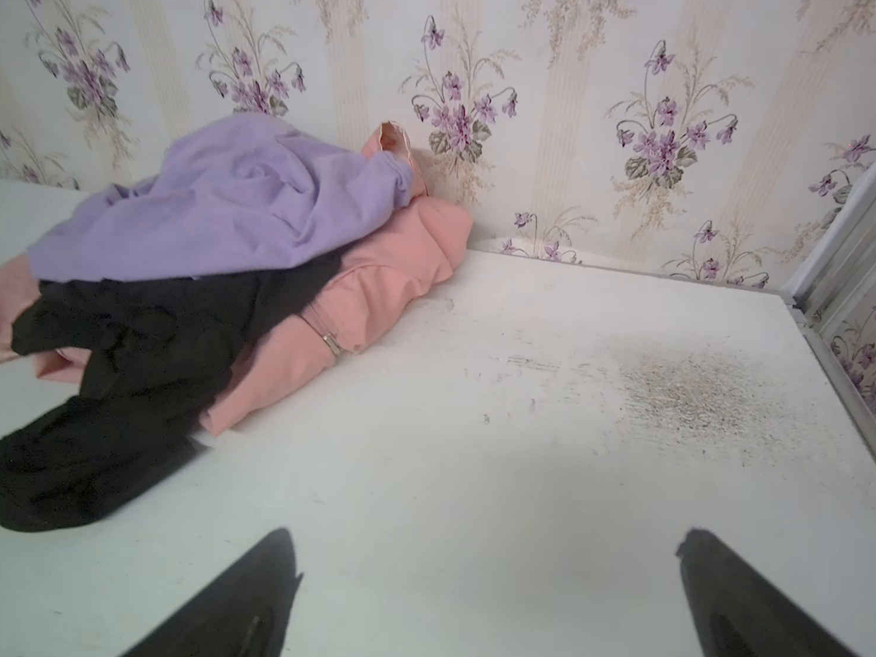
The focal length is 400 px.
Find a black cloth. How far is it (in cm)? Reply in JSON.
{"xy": [165, 334], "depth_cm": 26.5}
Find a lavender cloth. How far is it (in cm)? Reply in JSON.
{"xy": [260, 197], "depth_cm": 32.4}
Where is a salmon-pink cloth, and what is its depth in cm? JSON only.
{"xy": [409, 256], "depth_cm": 35.4}
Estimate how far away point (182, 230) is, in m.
0.30
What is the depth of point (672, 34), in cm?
35.8
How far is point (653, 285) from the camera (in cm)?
43.9
